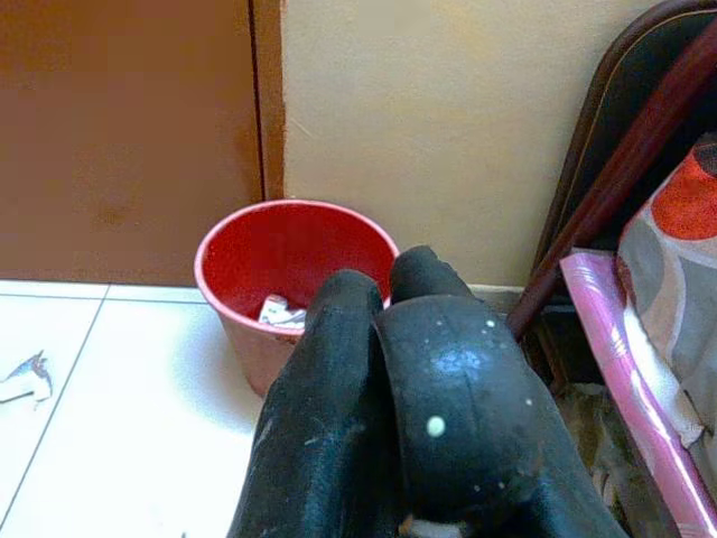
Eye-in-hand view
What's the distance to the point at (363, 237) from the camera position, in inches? 30.2
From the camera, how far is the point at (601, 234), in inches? 26.3
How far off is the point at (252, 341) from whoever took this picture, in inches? 24.9
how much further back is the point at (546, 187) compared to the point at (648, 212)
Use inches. 6.9
